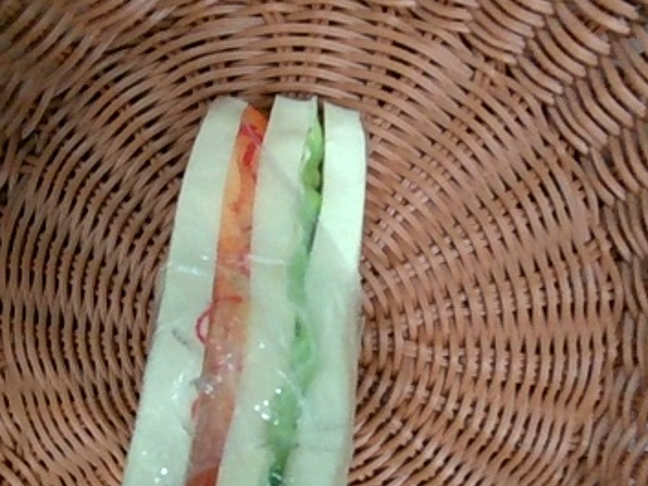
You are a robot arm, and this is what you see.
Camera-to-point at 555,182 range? The depth is 0.234 metres.
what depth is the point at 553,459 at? The point at 553,459 sits about 0.242 metres away.
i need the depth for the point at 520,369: I'd say 0.241 metres.
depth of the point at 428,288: 0.238 metres, roughly.
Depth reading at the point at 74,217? Maybe 0.239 metres.
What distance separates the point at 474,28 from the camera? Looks like 0.225 metres.
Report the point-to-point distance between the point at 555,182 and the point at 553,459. About 0.093 metres.
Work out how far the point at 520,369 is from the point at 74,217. Roughly 0.159 metres.
